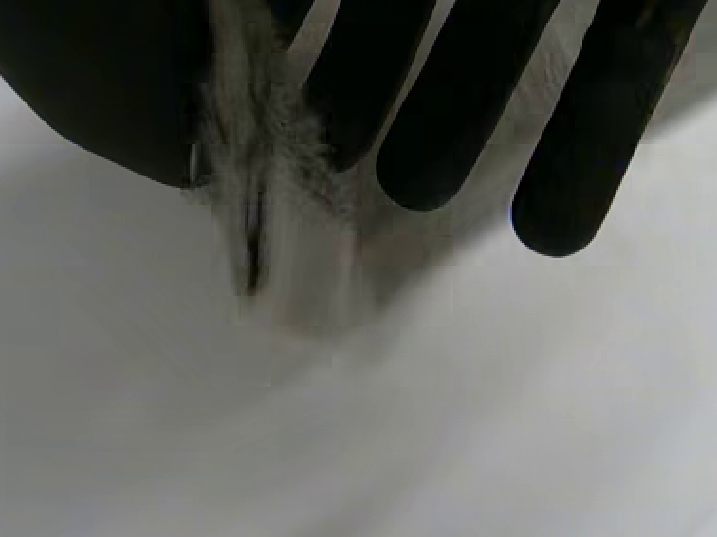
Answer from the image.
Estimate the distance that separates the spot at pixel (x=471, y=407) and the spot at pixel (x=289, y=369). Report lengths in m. 0.065
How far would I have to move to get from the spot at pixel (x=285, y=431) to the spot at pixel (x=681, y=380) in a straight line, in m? 0.152
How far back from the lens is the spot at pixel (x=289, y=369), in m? 0.241
